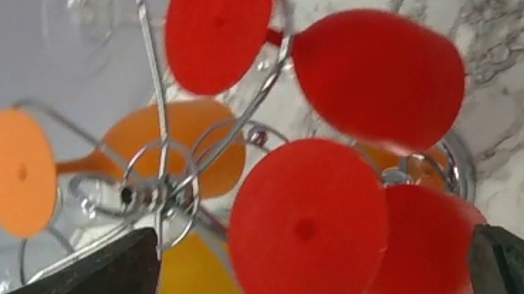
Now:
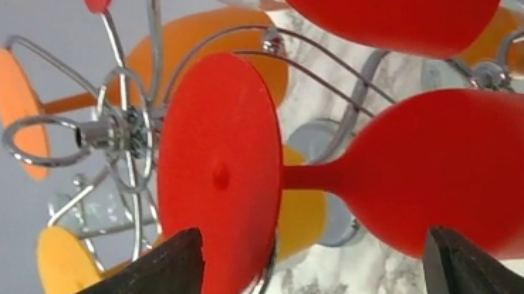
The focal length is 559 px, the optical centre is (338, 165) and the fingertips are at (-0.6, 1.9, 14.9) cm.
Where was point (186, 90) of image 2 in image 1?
[280, 162]
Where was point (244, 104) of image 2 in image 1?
[340, 176]
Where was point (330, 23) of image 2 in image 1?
[346, 123]
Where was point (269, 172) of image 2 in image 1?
[364, 228]
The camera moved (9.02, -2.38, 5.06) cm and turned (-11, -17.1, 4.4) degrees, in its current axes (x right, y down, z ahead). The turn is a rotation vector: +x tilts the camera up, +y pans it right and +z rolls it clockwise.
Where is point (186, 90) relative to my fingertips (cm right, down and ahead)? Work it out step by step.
Same point in image 1: (280, 162)
Lens distortion: small
Without the rotation = (280, 162) rotated by (11, 17.1, -4.4) degrees = (445, 50)
Parallax in x = 445 - 186 = 259 px
Pixels from centre = 445 - 338 = 107 px
Depth = (focal length * move right - pixels from centre * move ahead) / parallax = (559 * 9.02 - 107 * 5.06) / 259 = (5042.18 - 541.42) / 259 = 4500.76 / 259 = 17.4 cm
Right of the camera = (x - centre x) * depth / focal length = (186 - 338) * 17.4 / 559 = -4.7 cm
Down from the camera = (y - centre y) * depth / focal length = (90 - 165) * 17.4 / 559 = -2.3 cm
From the fingertips = (right, down, depth) - fingertips = (-4.7, -2.3, 17.4) - (-0.6, 1.9, 14.9) = (-4.1, -4.2, 2.5) cm
Between the fingers? no
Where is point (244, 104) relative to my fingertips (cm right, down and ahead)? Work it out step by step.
Same point in image 1: (340, 176)
Lens distortion: small
Without the rotation = (340, 176) rotated by (11, 17.1, -4.4) degrees = (510, 58)
Parallax in x = 510 - 244 = 266 px
Pixels from centre = 510 - 338 = 172 px
Depth = (focal length * move right - pixels from centre * move ahead) / parallax = (559 * 9.02 - 172 * 5.06) / 266 = (5042.18 - 870.32) / 266 = 4171.86 / 266 = 15.7 cm
Right of the camera = (x - centre x) * depth / focal length = (244 - 338) * 15.7 / 559 = -2.6 cm
Down from the camera = (y - centre y) * depth / focal length = (104 - 165) * 15.7 / 559 = -1.7 cm
From the fingertips = (right, down, depth) - fingertips = (-2.6, -1.7, 15.7) - (-0.6, 1.9, 14.9) = (-2.0, -3.6, 0.8) cm
Between the fingers? no
